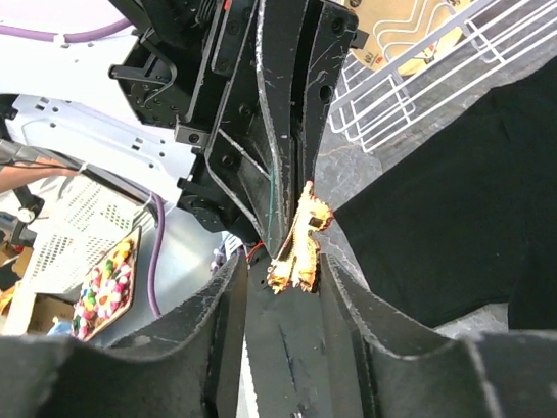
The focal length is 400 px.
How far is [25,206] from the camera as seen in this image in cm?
127.4

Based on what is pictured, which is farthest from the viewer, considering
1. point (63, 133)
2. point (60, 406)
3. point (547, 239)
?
point (63, 133)

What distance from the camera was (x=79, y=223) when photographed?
115.0 centimetres

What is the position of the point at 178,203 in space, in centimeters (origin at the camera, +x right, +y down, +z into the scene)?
(-12.0, -0.6, 48.3)

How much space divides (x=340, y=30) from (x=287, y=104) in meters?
0.048

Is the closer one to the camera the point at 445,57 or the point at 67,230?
the point at 445,57

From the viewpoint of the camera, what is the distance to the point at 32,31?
0.346 m

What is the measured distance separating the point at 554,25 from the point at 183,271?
612 millimetres

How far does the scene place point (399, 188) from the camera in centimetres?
44.4

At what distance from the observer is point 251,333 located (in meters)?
0.495

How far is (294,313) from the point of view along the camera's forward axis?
1.519 feet

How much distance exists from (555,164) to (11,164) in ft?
2.769

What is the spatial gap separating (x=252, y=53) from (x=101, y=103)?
220 mm

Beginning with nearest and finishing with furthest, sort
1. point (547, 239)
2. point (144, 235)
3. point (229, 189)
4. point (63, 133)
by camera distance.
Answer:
point (229, 189) < point (547, 239) < point (63, 133) < point (144, 235)

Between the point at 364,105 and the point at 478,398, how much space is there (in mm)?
560

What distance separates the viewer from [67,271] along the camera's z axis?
0.966m

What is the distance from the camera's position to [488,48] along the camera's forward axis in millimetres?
435

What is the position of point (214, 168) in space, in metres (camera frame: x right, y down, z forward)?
(-0.035, -0.022, 0.219)

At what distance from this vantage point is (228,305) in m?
0.097

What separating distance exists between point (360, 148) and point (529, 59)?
0.697 ft

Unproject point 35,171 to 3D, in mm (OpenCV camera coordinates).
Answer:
(-480, -75, 794)

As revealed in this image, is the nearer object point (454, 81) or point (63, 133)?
point (63, 133)
